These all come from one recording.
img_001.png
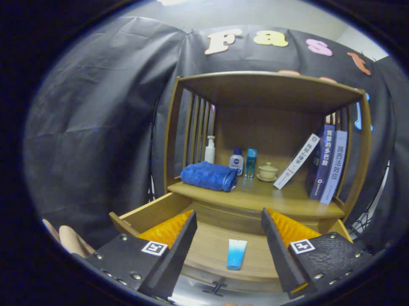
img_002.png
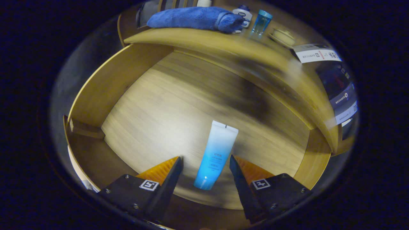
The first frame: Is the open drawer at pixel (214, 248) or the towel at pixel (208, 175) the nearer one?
the open drawer
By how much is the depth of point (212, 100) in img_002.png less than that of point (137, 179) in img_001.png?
53.3 centimetres
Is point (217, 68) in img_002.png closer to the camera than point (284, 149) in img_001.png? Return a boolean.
true
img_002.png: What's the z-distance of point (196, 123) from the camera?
roughly 18.1 centimetres
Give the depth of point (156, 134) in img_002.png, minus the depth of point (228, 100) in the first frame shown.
-38.2 centimetres
